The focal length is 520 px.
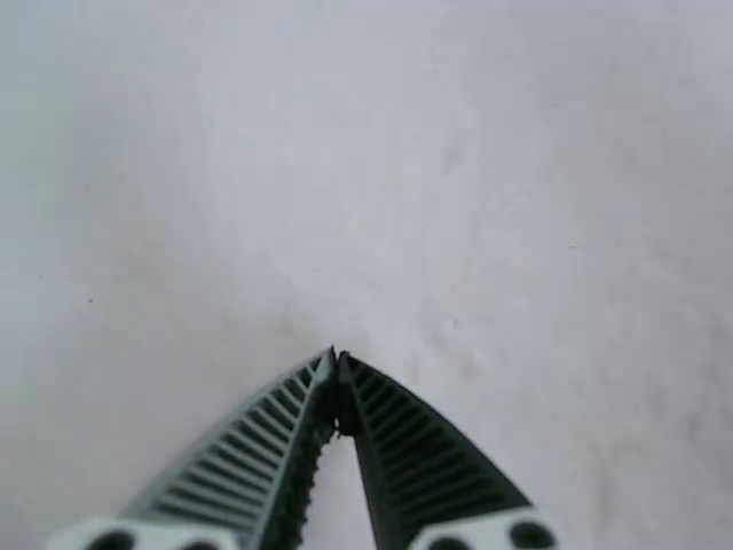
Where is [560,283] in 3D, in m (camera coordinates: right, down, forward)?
(0.052, 0.003, 0.140)

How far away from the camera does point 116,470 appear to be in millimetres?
146

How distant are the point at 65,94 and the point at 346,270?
11.1 cm

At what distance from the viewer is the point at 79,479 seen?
148mm

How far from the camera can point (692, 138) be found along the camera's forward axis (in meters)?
0.142

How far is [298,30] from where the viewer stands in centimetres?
16.3

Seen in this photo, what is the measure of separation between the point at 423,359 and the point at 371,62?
0.090 metres

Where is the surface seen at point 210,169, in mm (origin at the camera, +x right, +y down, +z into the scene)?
(-48, -32, 159)

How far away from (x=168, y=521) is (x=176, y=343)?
7.8 cm

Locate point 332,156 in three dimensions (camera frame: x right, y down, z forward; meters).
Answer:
(-0.010, -0.035, 0.155)

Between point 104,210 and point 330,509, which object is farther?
point 104,210

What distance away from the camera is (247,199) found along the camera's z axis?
0.510 ft

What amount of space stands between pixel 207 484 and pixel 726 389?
0.125 metres

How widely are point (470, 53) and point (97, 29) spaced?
0.123 metres

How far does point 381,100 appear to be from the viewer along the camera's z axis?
0.155 metres

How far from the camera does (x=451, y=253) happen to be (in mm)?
145

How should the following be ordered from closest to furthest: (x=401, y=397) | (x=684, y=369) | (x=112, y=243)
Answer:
1. (x=401, y=397)
2. (x=684, y=369)
3. (x=112, y=243)

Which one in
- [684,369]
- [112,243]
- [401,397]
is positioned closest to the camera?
[401,397]

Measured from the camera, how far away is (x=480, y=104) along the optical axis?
0.497 ft

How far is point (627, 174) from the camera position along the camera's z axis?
5.62 inches

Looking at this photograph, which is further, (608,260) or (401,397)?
(608,260)

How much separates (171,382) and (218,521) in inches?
3.04

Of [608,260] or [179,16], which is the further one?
[179,16]
